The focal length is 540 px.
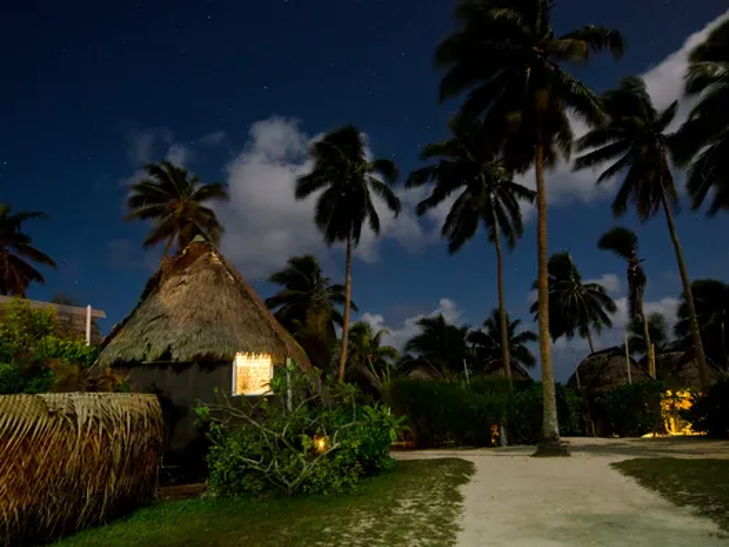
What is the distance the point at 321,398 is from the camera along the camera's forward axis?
10.2 metres

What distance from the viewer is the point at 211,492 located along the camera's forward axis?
851cm

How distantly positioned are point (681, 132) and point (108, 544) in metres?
20.7

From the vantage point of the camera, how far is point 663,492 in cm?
736

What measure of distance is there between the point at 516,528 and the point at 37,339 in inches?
533

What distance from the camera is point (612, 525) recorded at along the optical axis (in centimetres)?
567

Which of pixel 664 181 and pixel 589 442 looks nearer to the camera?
pixel 589 442

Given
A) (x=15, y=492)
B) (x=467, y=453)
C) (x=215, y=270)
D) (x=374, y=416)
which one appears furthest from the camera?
(x=467, y=453)

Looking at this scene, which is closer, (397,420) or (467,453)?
(397,420)

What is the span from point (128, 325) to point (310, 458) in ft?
16.0

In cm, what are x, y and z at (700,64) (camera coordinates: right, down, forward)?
(1049, -654, 1699)

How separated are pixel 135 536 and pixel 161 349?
427cm

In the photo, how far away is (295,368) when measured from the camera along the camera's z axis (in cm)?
1010

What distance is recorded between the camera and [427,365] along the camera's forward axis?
3376 cm

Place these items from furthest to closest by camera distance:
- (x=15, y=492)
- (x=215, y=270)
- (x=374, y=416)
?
(x=215, y=270) > (x=374, y=416) > (x=15, y=492)

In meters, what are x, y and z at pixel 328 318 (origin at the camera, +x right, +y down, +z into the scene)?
(-2.15, 2.74, 32.65)

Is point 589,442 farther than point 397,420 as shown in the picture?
Yes

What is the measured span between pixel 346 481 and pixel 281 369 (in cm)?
206

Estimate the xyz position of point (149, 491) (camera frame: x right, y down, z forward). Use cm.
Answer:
(-310, 314, 781)

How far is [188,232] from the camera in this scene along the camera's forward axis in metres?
13.0

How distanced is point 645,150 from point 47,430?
22058 millimetres

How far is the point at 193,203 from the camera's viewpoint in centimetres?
2981

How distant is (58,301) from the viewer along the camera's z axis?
19646 millimetres
